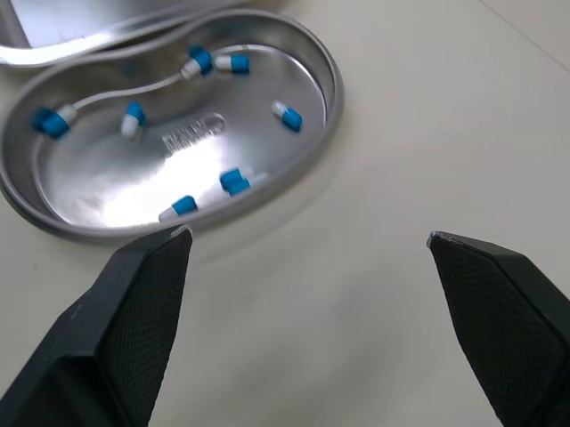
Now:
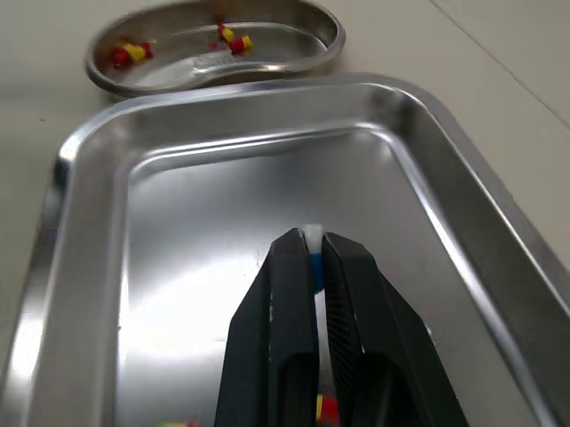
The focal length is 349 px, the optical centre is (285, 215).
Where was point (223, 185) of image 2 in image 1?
out of view
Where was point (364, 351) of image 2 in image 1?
on the gripper
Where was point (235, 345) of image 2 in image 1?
on the gripper
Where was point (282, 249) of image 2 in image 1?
on the gripper
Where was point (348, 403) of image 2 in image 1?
on the gripper
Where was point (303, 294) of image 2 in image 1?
on the gripper
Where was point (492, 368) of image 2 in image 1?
out of view
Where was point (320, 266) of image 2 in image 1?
on the gripper
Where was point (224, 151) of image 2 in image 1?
out of view
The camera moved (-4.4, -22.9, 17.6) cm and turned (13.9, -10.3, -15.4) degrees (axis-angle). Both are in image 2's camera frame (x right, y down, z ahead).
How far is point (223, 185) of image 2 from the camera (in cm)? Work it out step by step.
In image 1: out of view, so can't triangulate
Estimated depth: about 21.1 cm
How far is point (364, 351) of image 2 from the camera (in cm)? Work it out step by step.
In image 1: it moves with the camera, so can't triangulate
Estimated depth: about 5.9 cm
